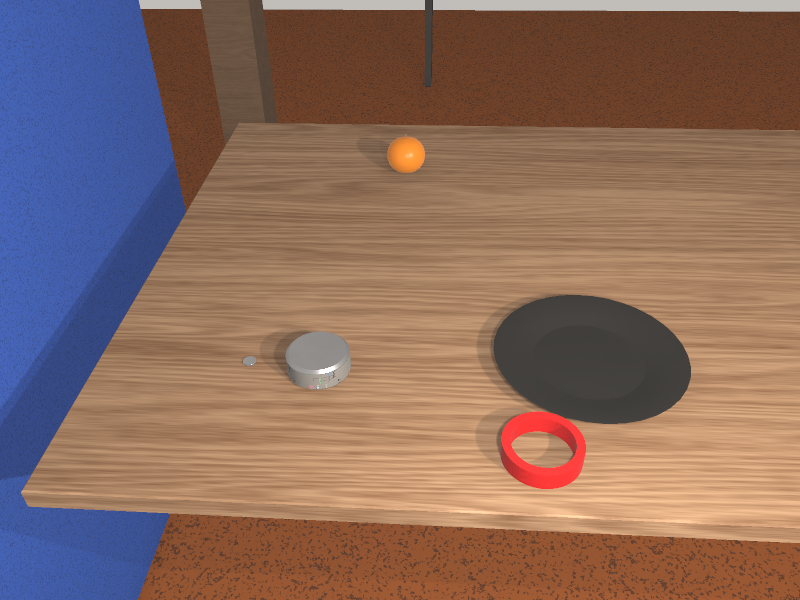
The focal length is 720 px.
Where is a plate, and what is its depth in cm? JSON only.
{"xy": [592, 359], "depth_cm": 97.5}
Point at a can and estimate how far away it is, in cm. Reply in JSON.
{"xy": [318, 360], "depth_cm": 93.6}
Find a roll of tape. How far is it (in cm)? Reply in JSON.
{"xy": [540, 473], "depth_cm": 79.8}
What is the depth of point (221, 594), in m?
1.576
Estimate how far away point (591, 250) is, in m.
1.194
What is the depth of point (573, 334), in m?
1.017
